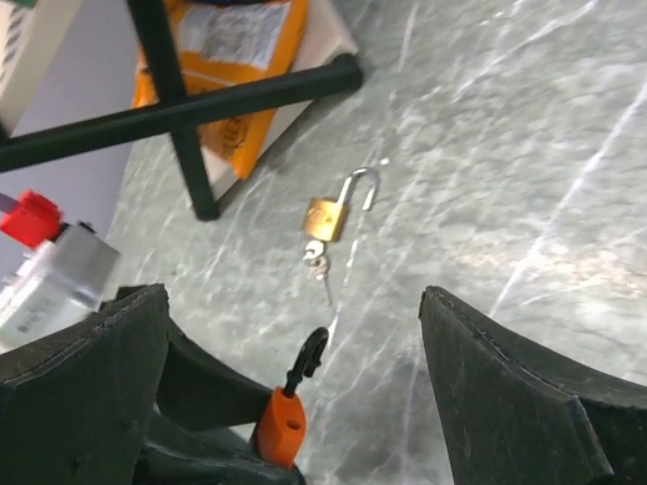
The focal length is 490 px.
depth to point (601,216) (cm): 27
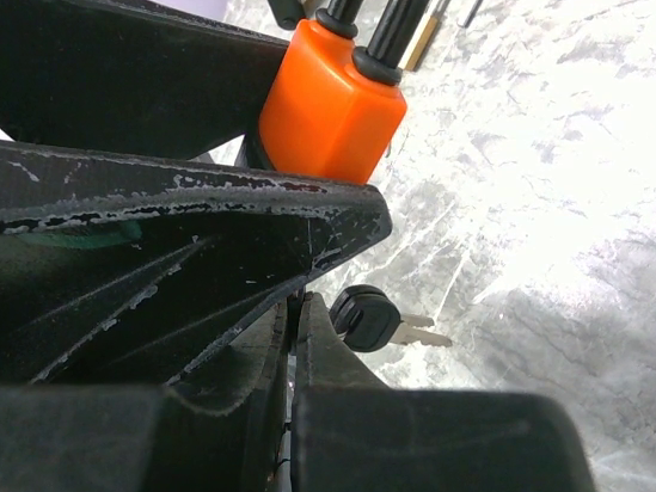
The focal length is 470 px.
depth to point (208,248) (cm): 8
